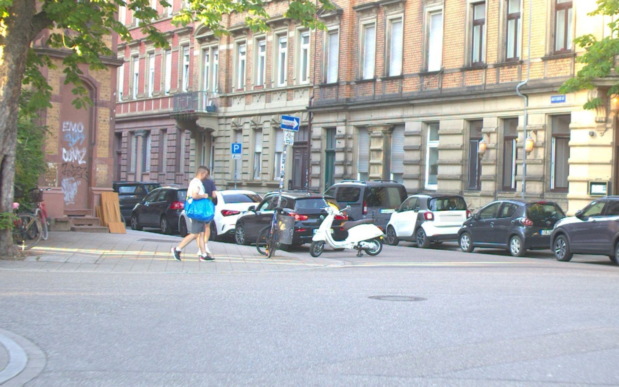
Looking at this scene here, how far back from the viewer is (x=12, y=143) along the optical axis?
25772mm

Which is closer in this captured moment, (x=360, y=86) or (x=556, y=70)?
(x=556, y=70)

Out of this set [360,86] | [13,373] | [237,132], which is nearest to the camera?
[13,373]

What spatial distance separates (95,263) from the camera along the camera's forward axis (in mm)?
25037

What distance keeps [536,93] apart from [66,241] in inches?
641

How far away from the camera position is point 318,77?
2203 inches

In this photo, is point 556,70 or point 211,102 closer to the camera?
point 556,70

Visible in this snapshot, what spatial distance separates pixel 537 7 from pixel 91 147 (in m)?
13.8

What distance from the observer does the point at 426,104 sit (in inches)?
1869

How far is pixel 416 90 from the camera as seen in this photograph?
48.1m

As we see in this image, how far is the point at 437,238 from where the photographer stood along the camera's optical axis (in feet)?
129

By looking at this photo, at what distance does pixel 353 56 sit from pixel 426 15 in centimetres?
530

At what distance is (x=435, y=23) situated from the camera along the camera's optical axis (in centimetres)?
4713

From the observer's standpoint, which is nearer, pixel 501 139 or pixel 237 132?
pixel 501 139

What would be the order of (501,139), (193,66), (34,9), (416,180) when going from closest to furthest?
(34,9) → (501,139) → (416,180) → (193,66)

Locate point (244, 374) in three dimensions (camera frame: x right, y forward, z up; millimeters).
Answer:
(-520, 11211, -1427)

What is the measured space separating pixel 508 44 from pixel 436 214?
22.3ft

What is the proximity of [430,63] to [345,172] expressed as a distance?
24.6 feet

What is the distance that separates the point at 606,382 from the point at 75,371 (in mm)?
4275

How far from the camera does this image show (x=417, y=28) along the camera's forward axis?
48297mm

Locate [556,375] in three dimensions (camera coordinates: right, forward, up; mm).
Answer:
(2057, 11678, -1505)

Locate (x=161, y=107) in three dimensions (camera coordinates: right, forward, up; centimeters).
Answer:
(-762, 7292, 440)

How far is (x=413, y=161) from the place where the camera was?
48665 mm
